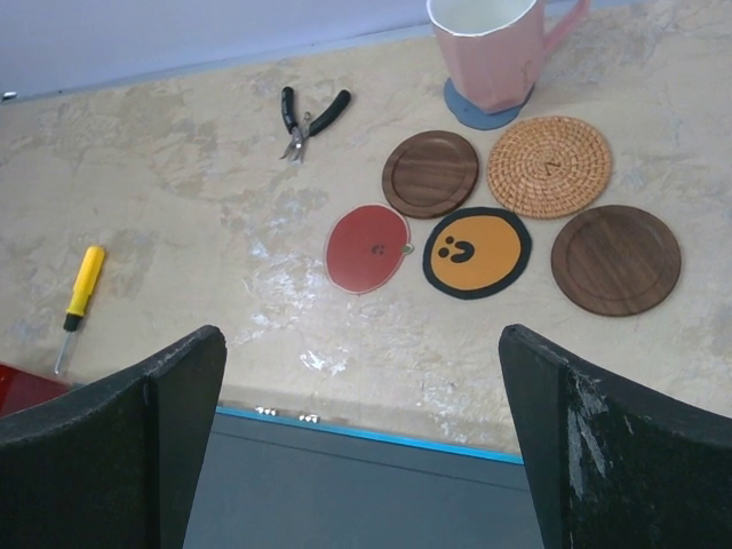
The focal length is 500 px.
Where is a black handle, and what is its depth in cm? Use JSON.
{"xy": [342, 100], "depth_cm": 51.3}
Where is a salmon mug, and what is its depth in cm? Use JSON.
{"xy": [498, 42], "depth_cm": 35.7}
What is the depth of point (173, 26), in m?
0.587
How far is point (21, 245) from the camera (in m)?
0.641
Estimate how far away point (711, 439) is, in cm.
6.4
